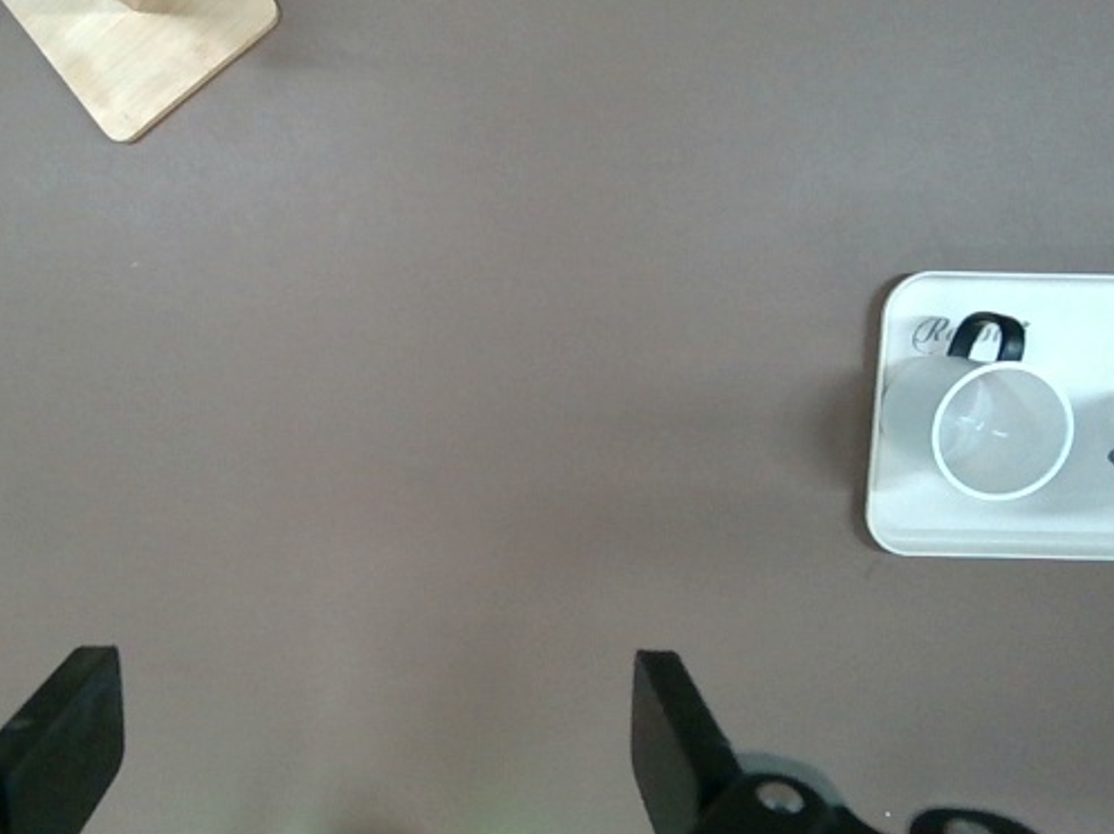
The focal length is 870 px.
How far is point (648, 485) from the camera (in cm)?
68.3
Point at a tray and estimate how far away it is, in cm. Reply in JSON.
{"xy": [893, 507], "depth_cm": 67.7}
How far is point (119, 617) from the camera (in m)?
0.706
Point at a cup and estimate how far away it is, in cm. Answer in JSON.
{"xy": [1003, 433], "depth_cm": 65.3}
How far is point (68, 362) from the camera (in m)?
0.681
